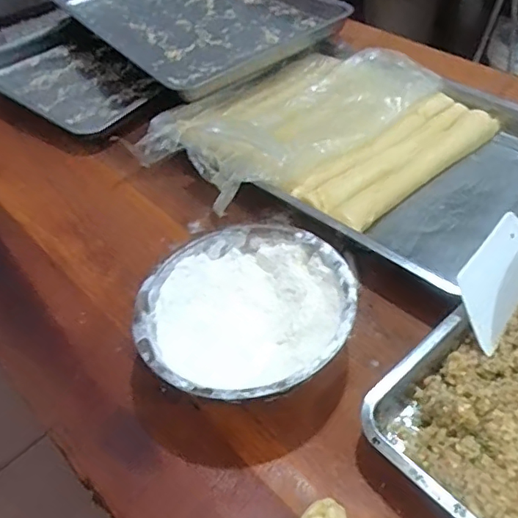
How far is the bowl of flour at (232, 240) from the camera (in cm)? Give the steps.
Endpoints: (132, 312), (356, 312)
Physical size: about 24.1 cm
Size in the image = 356 - 132 = 224 px
Focal length: about 540 px
Distance = focal length * physical size / size in the image = 540 * 24.1 / 224 = 58.1 cm
